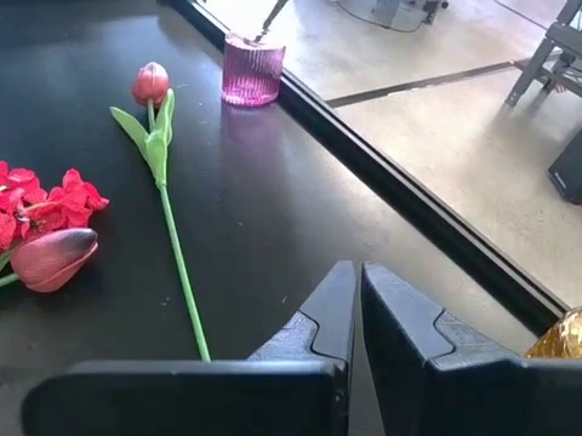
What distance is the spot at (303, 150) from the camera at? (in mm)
403 mm.
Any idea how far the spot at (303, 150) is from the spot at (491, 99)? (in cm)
254.8 cm.
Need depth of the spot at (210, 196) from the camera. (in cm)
33.5 cm.
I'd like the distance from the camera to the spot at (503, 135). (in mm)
2199 mm.
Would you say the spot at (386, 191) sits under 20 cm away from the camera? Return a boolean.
False
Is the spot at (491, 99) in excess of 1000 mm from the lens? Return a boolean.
True
